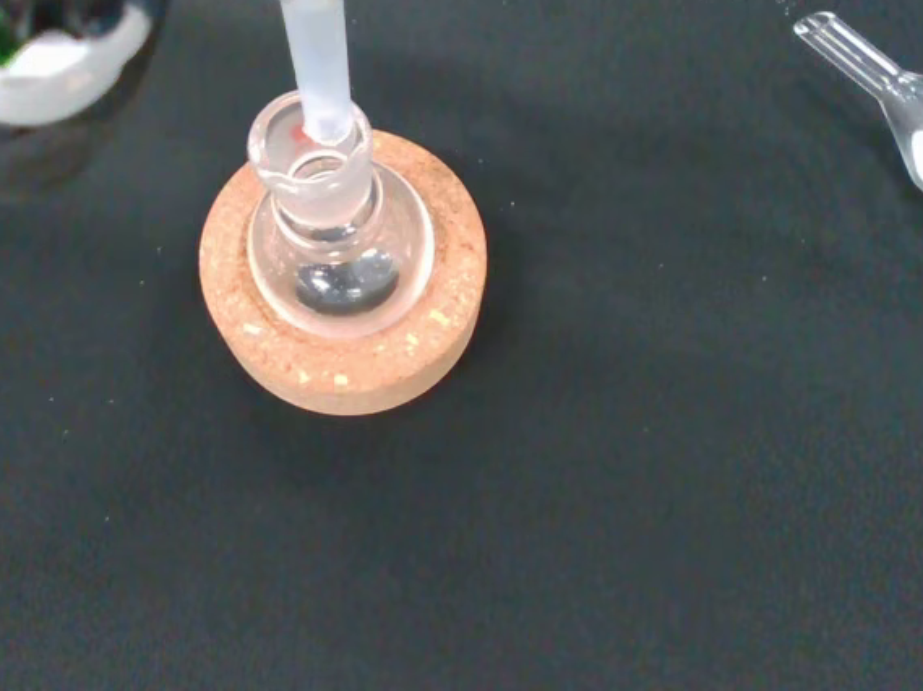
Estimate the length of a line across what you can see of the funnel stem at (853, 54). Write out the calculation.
Actual size ≈ 3.6 cm
Edges: (806, 18), (894, 87)
Apparent size = sqrt((894 - 806)^2 + (87 - 18)^2) = 112 px
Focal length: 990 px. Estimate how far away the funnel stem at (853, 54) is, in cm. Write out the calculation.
Depth = focal length * actual size / apparent size = 990 * 3.6 / 112 = 31.8 cm
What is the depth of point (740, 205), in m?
0.311
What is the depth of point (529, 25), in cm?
33.1
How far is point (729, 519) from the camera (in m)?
0.279
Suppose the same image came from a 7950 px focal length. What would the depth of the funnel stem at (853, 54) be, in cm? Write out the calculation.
Depth = focal length * actual size / apparent size = 7950 * 3.6 / 112 = 255.5 cm
